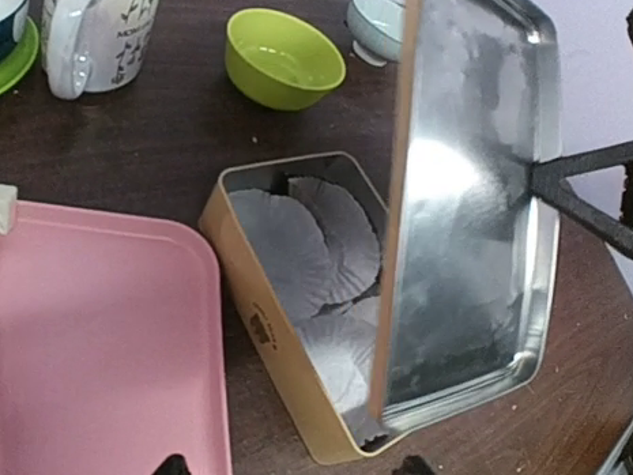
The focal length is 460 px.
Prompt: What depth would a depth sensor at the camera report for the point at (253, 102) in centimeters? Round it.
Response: Approx. 40 cm

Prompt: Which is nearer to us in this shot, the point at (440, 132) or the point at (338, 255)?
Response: The point at (440, 132)

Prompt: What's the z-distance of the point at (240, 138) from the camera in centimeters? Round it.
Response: Approx. 37 cm

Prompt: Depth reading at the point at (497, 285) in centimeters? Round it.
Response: Approx. 19 cm

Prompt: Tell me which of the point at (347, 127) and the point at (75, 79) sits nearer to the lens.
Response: The point at (75, 79)

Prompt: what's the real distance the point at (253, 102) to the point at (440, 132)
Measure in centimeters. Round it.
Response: Approx. 27 cm

